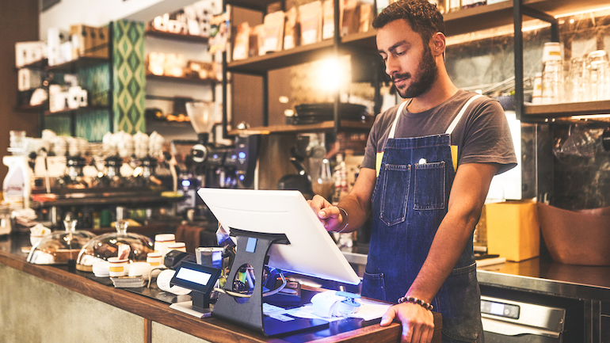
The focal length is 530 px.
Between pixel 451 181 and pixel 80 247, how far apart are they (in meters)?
1.55

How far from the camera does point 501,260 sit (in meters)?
2.21

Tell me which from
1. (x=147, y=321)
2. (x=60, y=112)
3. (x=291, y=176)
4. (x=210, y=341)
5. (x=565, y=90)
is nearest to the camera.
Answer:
(x=210, y=341)

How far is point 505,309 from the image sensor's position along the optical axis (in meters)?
1.97

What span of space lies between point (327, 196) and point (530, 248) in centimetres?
124

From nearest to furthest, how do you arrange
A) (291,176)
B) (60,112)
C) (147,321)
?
(147,321)
(291,176)
(60,112)

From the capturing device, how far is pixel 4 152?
7.16 m

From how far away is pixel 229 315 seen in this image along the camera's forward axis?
3.90ft

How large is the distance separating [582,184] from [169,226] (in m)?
2.68

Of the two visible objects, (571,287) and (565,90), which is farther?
(565,90)

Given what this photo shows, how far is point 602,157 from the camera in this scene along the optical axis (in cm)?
232

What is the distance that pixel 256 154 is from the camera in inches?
132

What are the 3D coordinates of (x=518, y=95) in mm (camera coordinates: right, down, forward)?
(871, -310, 2172)

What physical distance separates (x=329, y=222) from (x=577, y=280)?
0.98 m

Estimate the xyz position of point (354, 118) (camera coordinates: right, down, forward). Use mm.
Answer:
(281, -301, 3020)

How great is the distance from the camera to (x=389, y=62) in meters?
1.64

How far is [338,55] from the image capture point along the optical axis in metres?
2.93

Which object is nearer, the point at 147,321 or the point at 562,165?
the point at 147,321

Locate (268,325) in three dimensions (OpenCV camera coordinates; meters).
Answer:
(-0.08, 0.34, 1.18)

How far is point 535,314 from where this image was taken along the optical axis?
1880mm

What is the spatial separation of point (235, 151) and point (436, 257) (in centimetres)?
224

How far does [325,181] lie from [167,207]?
1709 mm

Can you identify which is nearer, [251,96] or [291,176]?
[291,176]
